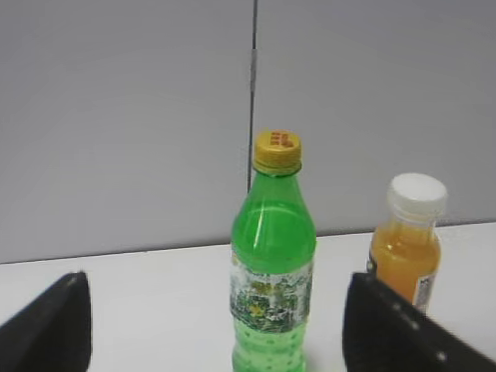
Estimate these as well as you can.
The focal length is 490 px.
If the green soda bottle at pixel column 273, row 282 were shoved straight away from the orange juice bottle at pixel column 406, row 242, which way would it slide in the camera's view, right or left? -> left
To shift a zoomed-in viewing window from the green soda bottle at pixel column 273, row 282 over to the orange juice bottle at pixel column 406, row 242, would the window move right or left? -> right
